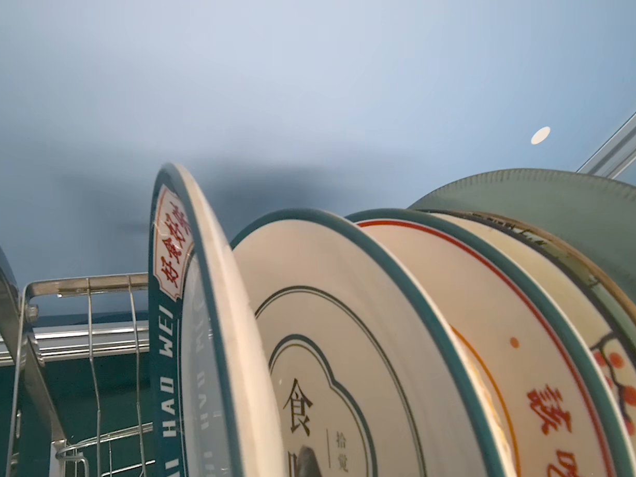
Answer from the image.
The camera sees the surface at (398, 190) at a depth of 475 mm.
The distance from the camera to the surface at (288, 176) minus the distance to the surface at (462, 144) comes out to -74 mm.
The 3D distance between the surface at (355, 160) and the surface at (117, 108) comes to 244 mm.
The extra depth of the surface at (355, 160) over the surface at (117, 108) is 136 mm.
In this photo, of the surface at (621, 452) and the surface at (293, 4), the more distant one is the surface at (293, 4).
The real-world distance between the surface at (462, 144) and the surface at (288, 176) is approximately 224 mm.
